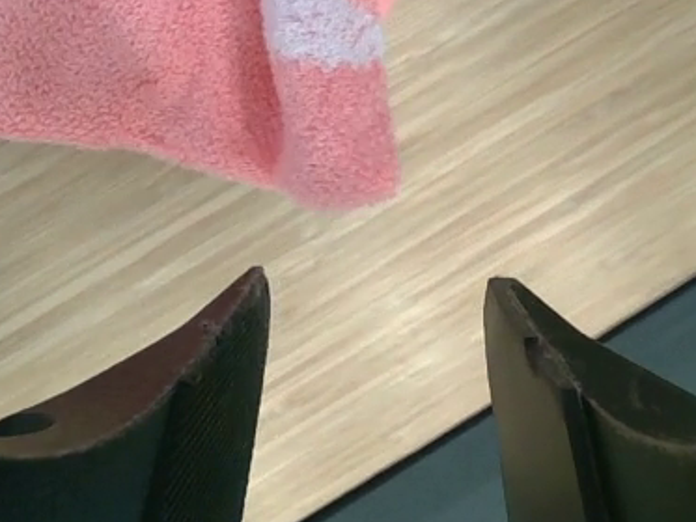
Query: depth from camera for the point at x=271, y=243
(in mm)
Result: 212 mm
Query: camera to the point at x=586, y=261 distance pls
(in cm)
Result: 25 cm
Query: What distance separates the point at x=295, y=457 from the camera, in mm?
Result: 260 mm
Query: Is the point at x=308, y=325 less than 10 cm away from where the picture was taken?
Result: no
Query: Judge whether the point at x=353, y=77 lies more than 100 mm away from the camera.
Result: yes
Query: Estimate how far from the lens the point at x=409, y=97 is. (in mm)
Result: 199 mm
